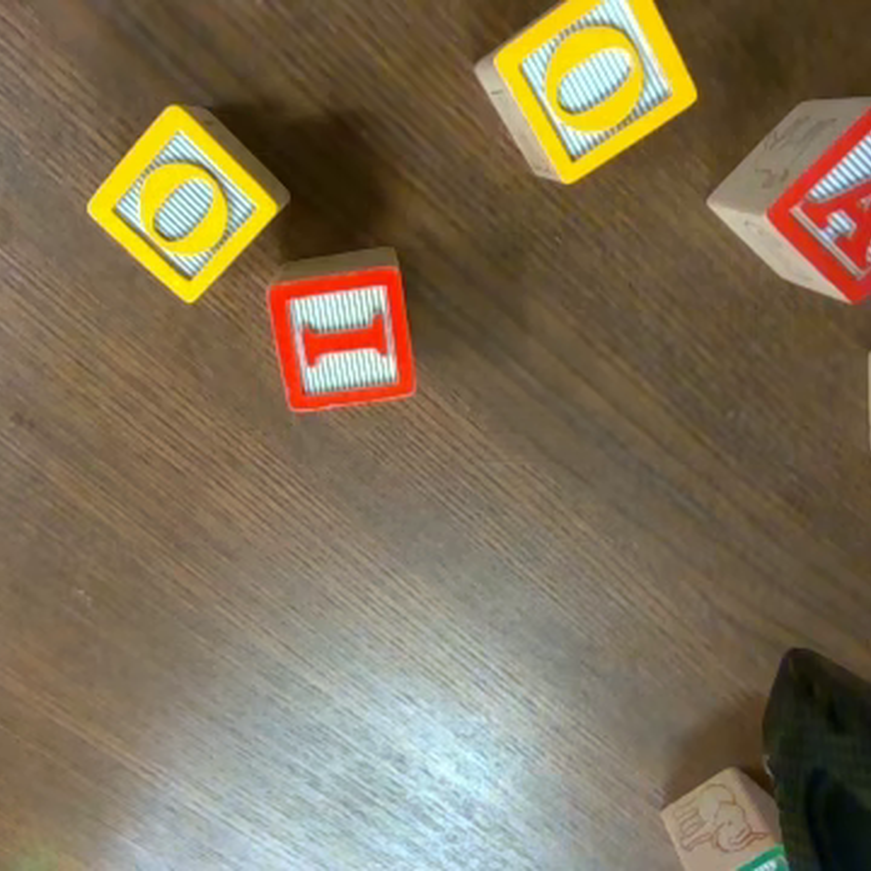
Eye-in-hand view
Relative to the gripper's current aim, how far over and up or down is the red-lettered cube located at column 337, row 293 in cm? right: 0.2cm / up: 2.5cm
How far ahead along the tool axis is the red-lettered cube located at column 337, row 293 from the TCP in cm? around 9.7cm
